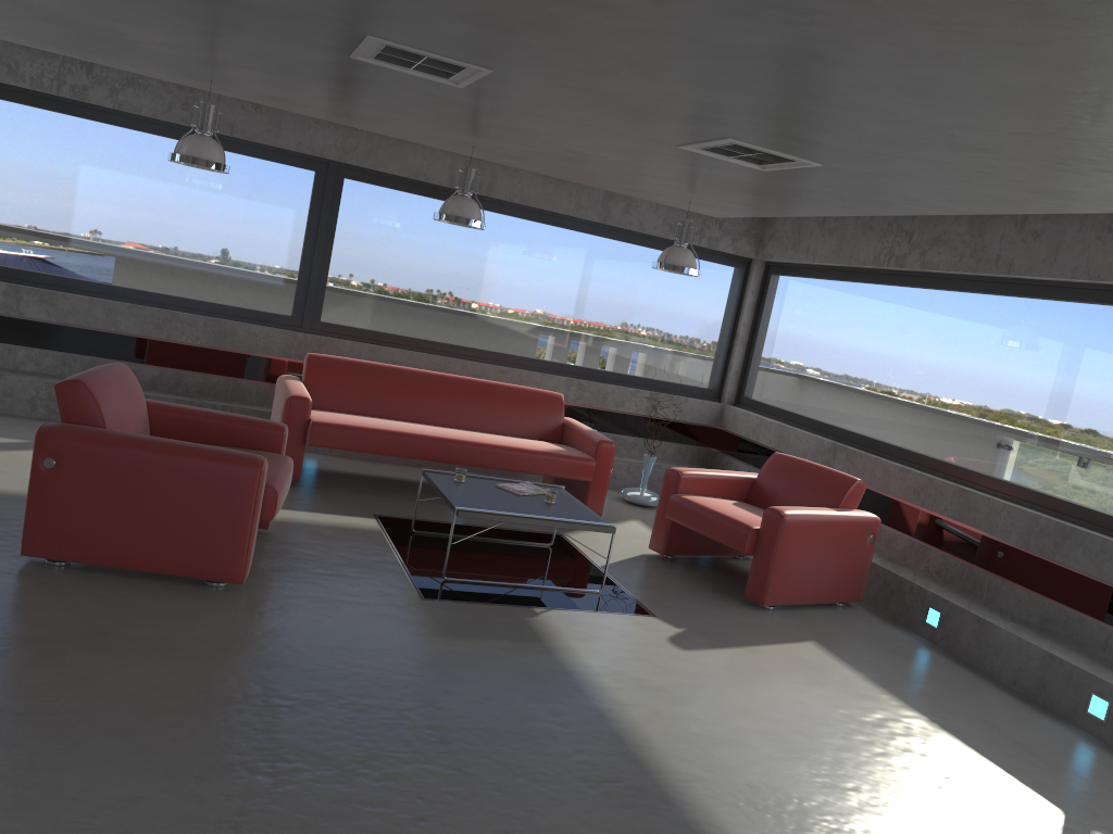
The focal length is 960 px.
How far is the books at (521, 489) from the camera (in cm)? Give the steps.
Edge pixels: (497, 488), (543, 488)
Real size ≈ 30.4 cm
Size in pixels = 543 - 497 = 46 px
Depth = focal length * real size / size in pixels = 960 * 30.4 / 46 = 634.4 cm
